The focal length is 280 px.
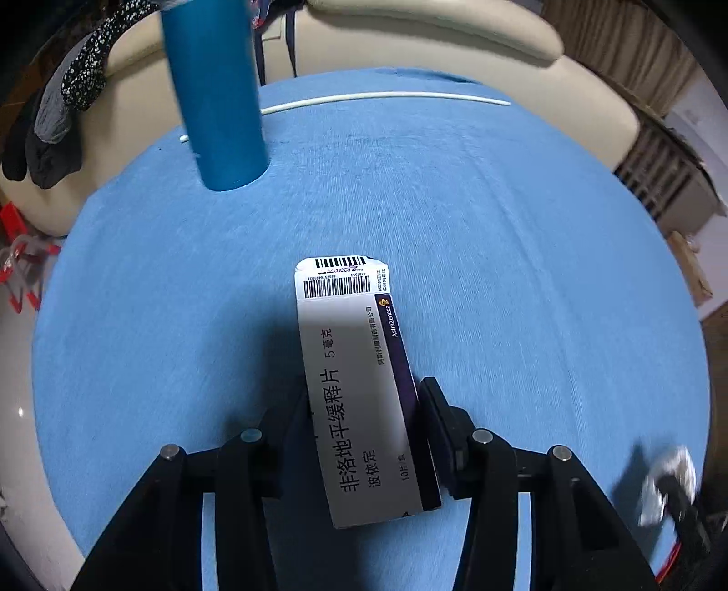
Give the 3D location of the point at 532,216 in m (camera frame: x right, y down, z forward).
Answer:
(0.151, -0.085, 0.206)

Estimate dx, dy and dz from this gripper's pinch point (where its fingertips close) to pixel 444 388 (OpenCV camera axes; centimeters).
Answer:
(4.1, 0.4, 0.4)

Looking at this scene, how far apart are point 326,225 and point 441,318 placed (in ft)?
0.310

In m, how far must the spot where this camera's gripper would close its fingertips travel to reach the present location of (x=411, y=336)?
0.037

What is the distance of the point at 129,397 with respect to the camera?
115mm

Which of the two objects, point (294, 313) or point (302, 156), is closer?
point (294, 313)

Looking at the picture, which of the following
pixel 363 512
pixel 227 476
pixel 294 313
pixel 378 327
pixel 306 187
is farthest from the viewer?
pixel 306 187

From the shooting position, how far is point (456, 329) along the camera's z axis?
0.491 feet

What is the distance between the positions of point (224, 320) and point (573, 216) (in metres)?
0.323

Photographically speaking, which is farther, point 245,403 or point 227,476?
point 245,403

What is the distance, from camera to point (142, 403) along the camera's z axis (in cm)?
11.5

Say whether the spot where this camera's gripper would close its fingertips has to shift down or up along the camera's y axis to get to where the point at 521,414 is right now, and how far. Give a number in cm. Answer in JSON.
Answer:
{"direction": "down", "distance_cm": 2.2}

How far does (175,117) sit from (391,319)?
0.733 m

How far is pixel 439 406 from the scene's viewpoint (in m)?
0.091

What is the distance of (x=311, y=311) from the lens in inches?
4.71

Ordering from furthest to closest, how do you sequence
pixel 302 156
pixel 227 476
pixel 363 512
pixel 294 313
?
pixel 302 156 → pixel 294 313 → pixel 363 512 → pixel 227 476

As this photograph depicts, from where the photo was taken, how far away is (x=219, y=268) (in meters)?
0.158

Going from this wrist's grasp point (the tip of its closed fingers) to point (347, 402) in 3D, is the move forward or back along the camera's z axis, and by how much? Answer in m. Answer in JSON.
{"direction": "back", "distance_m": 0.027}

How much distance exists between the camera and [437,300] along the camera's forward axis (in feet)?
0.516

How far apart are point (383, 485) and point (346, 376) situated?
0.150ft

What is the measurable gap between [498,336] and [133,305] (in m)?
0.234

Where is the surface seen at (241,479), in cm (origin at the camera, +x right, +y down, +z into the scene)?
(-3.0, 4.2, 5.6)

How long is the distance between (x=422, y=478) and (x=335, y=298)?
0.273 ft

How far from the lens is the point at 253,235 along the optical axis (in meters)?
0.172

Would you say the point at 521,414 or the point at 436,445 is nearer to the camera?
the point at 436,445

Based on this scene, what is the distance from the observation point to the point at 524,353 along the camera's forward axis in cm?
14.6

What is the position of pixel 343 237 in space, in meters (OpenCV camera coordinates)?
(-0.013, -0.048, 0.174)
